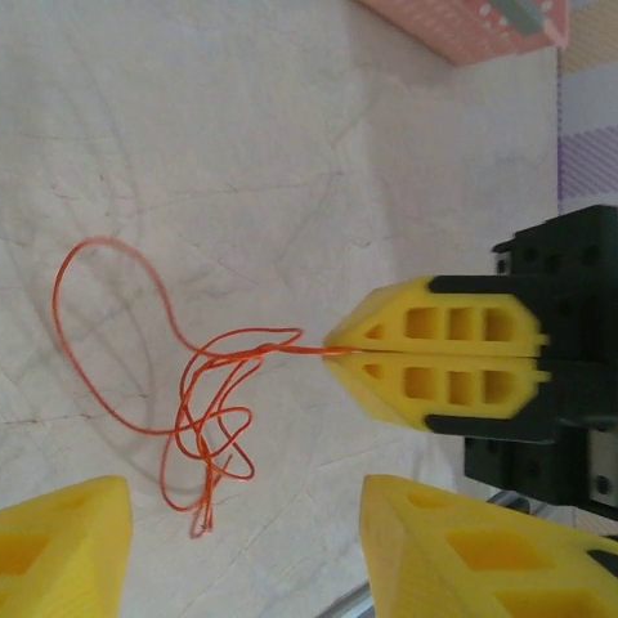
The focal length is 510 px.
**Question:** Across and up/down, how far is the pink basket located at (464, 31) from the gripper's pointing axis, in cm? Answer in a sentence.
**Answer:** Move 16.5cm to the right and 9.6cm up.

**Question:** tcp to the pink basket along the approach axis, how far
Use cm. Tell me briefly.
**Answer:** Roughly 35.5cm.

